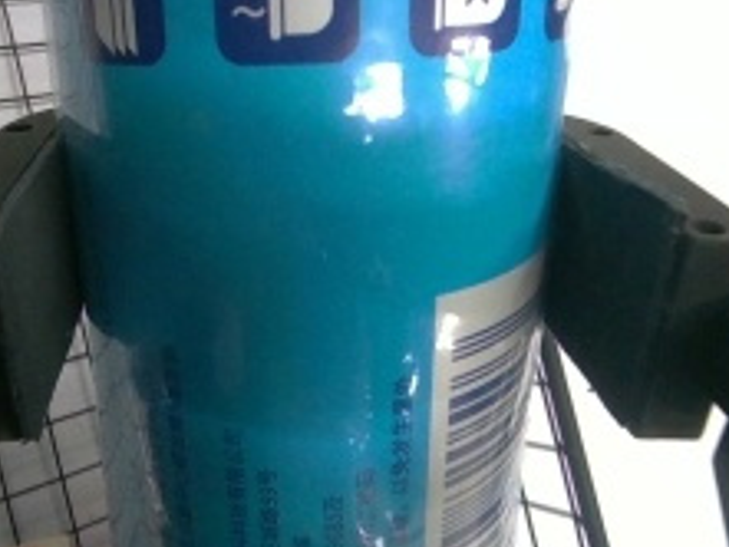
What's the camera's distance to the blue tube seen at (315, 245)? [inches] 2.9
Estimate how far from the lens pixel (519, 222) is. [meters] 0.085
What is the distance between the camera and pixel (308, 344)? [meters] 0.077
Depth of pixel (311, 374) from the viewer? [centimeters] 7.8
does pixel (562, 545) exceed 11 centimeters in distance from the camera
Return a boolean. True
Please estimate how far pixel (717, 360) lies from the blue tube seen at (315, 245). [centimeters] 5.0
